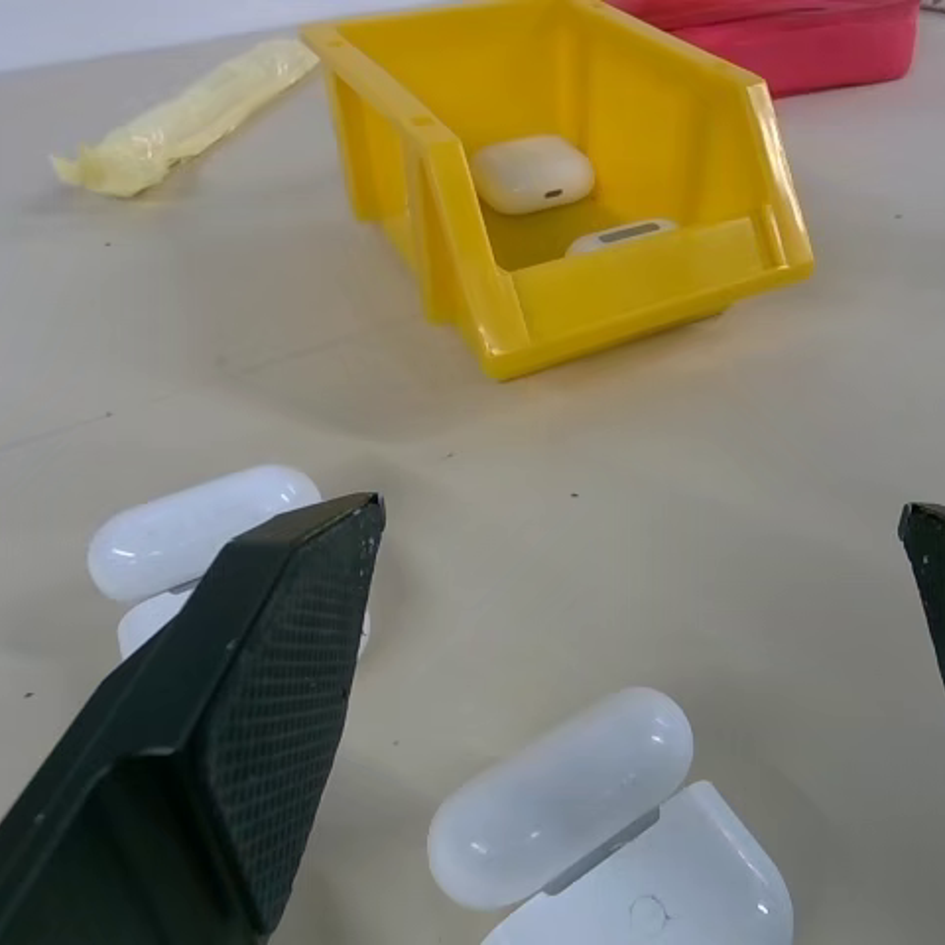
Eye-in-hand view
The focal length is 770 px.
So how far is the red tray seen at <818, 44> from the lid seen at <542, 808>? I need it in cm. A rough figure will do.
43 centimetres

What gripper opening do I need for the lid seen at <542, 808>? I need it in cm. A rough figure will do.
2 centimetres

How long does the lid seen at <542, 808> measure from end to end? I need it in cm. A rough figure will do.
5 centimetres

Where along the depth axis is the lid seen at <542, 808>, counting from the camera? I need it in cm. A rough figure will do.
13 centimetres

